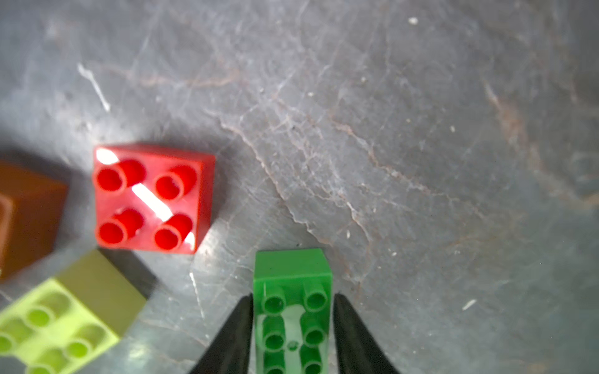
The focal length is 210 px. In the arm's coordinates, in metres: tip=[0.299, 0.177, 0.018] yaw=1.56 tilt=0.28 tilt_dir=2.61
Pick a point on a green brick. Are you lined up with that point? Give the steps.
Green brick: at (292, 274)
Spot straight below the gripper: (295, 306)
Offset right in the image ~ -0.002 m
Offset up in the image ~ 0.020 m
Image right, in the arm's axes = (cos(yaw), sin(yaw)) = (cos(1.56), sin(1.56)) = (0.011, 1.000)
Image up, in the arm's axes = (-sin(yaw), cos(yaw)) = (-1.000, 0.011)
Move = offset right * image right + offset up * image up = -0.002 * (0.011, 1.000) + 0.020 * (-1.000, 0.011) = (-0.020, -0.002) m
Goal = tip + move = (0.299, 0.177) + (-0.020, -0.002) = (0.279, 0.175) m
Length of the move = sqrt((-0.020)**2 + (-0.002)**2) = 0.02010 m
Lined up (within 0.02 m)? 0.02010 >= 0.02, so no
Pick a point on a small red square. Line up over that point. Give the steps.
Small red square: at (152, 182)
Spot straight below the gripper: (295, 306)
Offset right in the image ~ -0.046 m
Offset up in the image ~ 0.057 m
Image right, in the arm's axes = (cos(yaw), sin(yaw)) = (cos(1.56), sin(1.56)) = (0.011, 1.000)
Image up, in the arm's axes = (-sin(yaw), cos(yaw)) = (-1.000, 0.011)
Move = offset right * image right + offset up * image up = -0.046 * (0.011, 1.000) + 0.057 * (-1.000, 0.011) = (-0.058, -0.045) m
Goal = tip + move = (0.299, 0.177) + (-0.058, -0.045) = (0.241, 0.132) m
Length of the move = sqrt((-0.058)**2 + (-0.045)**2) = 0.073 m
Lined up before moving (within 0.02 m)? 0.073 >= 0.02, so no
